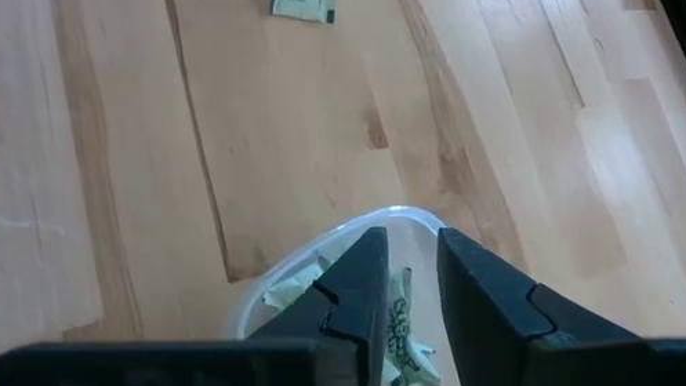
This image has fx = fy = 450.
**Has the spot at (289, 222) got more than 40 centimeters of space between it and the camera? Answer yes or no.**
no

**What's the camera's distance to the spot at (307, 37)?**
22.2 centimeters

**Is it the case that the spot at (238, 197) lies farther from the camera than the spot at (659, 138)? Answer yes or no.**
no

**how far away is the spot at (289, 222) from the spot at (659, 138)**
26.0 centimeters

